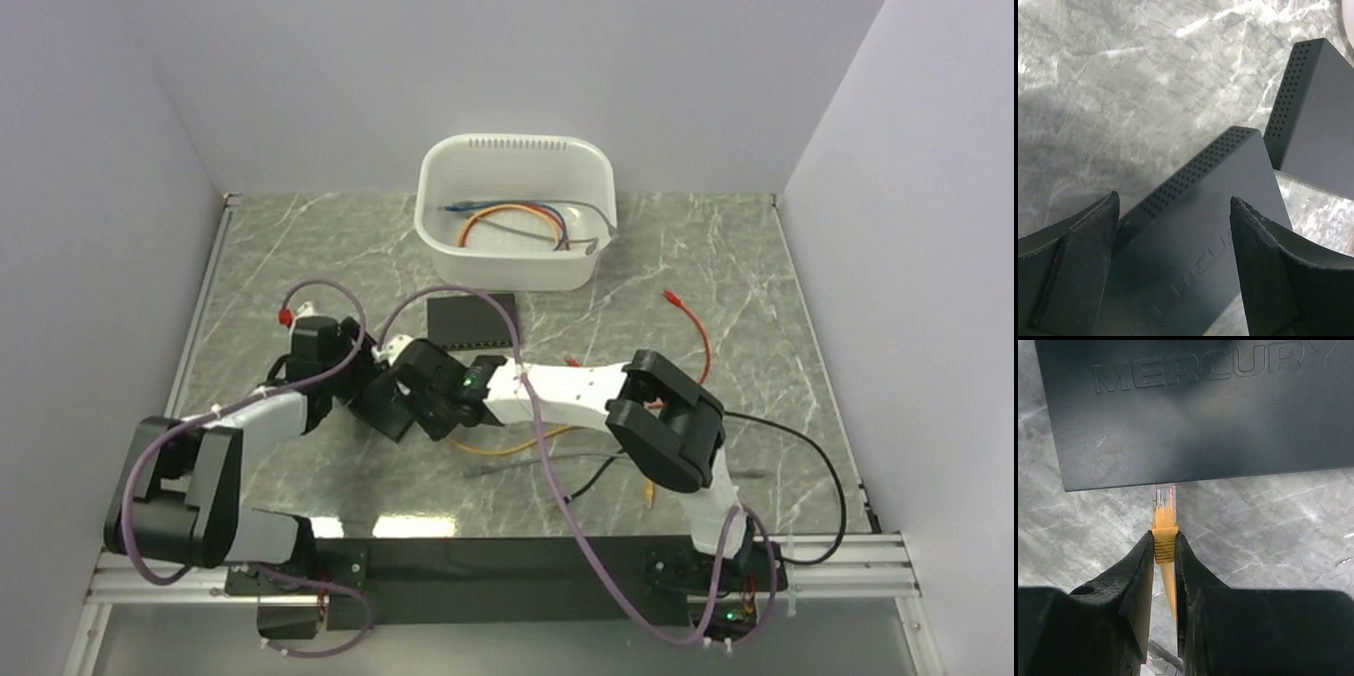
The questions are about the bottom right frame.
### Figure out whether the point at [1169, 576] or the point at [1122, 453] is nearer the camera. Answer in a sentence.
Of the point at [1122, 453] and the point at [1169, 576], the shallower in depth is the point at [1122, 453].

### The point at [1353, 478] and the switch @ [1210, 410]: which is further from the camera? Answer in a sentence.
For the point at [1353, 478] versus the switch @ [1210, 410], the deeper object is the point at [1353, 478].

### Find the distance between the point at [1084, 472] and the camera. Measure in inches. Answer in a sentence.
The camera sees the point at [1084, 472] at a depth of 5 inches.

### between the point at [1226, 540] and the point at [1305, 453] which is further from camera
Answer in a sentence.
Checking the point at [1226, 540] against the point at [1305, 453], the farther from the camera turns out to be the point at [1226, 540].

### Looking at this photo, what's the depth of the point at [1231, 448]? Measure in inches. Answer in a sentence.
The camera sees the point at [1231, 448] at a depth of 5 inches.

